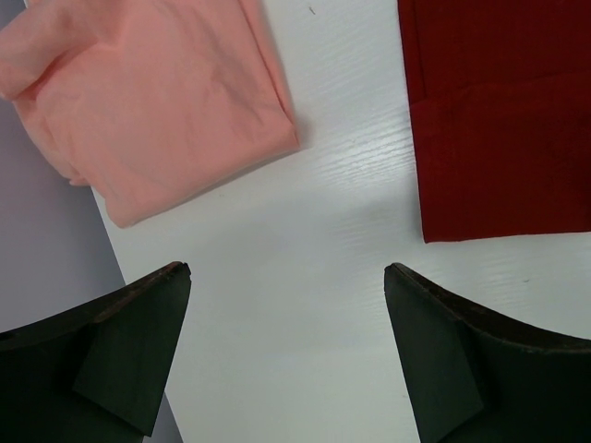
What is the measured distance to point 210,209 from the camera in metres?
0.318

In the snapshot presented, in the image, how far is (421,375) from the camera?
0.340 ft

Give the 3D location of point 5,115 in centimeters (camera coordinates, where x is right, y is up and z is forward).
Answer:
(-28.7, 10.9, 35.0)

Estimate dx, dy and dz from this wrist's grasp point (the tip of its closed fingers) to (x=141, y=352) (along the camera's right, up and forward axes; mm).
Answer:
(-41, -21, -43)

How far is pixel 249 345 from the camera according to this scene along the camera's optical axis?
0.330 m

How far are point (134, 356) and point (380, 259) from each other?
19.3 cm

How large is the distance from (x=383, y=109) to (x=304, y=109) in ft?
0.190

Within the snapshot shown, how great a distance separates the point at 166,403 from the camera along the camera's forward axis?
39.9 centimetres

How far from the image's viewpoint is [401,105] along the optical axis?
9.29 inches

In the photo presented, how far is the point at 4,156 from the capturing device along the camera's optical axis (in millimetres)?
343

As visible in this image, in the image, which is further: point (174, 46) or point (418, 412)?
point (174, 46)

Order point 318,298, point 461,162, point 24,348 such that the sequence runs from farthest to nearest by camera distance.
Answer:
point 318,298 > point 461,162 > point 24,348

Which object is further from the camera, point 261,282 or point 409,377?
point 261,282

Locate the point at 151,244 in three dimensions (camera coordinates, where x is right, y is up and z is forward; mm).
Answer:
(-144, -17, 356)

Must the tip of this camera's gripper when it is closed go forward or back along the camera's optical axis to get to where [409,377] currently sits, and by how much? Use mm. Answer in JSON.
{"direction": "back", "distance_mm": 35}

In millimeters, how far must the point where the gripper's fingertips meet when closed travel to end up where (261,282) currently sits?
166

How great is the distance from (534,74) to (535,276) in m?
0.120

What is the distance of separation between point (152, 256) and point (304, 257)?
16.5cm

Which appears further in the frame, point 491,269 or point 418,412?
point 491,269

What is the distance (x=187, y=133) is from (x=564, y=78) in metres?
0.238

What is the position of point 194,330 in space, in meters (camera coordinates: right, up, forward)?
(-0.102, -0.103, 0.355)

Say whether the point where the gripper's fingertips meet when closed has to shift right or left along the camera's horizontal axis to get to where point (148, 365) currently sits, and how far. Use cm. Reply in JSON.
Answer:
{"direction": "left", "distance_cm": 4.0}

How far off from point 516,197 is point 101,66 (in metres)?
0.317

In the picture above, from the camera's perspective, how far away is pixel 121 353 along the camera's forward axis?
0.311ft

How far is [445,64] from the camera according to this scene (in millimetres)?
218

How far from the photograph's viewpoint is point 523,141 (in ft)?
0.686

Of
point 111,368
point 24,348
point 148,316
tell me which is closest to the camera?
point 24,348
